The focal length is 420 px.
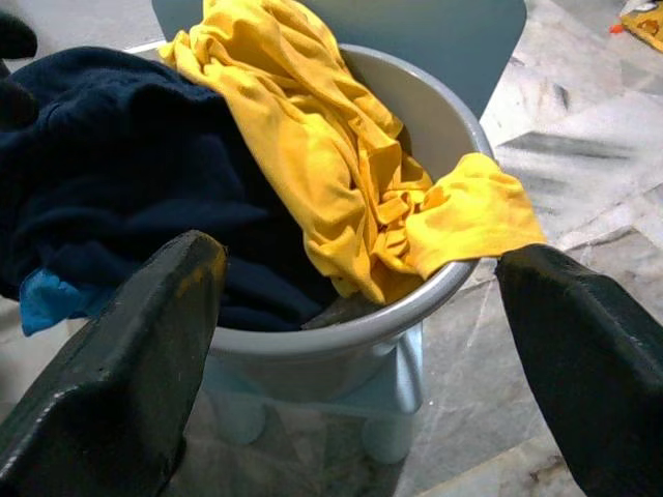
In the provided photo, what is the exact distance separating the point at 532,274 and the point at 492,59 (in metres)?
0.414

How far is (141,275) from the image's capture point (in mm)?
77

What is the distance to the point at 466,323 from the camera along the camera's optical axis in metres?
0.864

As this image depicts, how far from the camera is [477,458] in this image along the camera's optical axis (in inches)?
28.58

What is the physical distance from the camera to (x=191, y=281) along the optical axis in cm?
8.1

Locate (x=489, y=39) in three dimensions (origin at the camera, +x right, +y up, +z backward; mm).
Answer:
(159, 206, -415)

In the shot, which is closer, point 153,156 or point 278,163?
point 153,156

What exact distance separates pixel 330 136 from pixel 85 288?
19.9 centimetres

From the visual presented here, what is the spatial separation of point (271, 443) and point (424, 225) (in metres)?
0.586

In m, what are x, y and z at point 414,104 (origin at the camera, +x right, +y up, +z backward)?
(0.081, 0.135, -0.396)

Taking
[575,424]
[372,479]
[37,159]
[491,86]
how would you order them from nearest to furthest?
1. [575,424]
2. [37,159]
3. [491,86]
4. [372,479]

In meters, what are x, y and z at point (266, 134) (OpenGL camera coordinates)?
(-0.043, 0.076, -0.285)

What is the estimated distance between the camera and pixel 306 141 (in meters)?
0.307

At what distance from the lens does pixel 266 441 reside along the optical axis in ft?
2.432

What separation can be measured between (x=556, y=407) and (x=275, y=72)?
12.44 inches

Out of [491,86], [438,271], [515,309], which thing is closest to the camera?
[515,309]

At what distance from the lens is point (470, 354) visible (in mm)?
828

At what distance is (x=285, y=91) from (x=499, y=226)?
0.197m

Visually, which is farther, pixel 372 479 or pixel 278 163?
pixel 372 479

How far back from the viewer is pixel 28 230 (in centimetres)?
23.1

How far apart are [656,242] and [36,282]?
119.2cm

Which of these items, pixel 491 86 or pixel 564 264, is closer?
pixel 564 264

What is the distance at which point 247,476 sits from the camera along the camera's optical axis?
0.712 m
